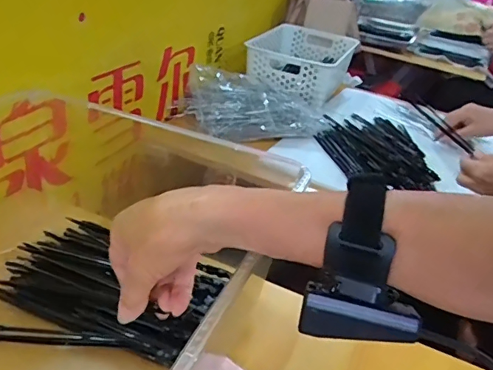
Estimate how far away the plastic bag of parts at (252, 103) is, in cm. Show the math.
Edges: (187, 90), (326, 126)
Physical span: about 26.7 cm
Span in the image = sqrt((326 - 187)^2 + (126 - 90)^2) = 144 px
Focal length: about 470 px
Depth = focal length * physical span / span in the image = 470 * 26.7 / 144 = 87.1 cm
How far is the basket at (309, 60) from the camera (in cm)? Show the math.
Edges: (245, 41), (344, 81)
Physical span: about 25.6 cm
Span in the image = sqrt((344 - 245)^2 + (81 - 41)^2) = 107 px
Depth = focal length * physical span / span in the image = 470 * 25.6 / 107 = 112.4 cm
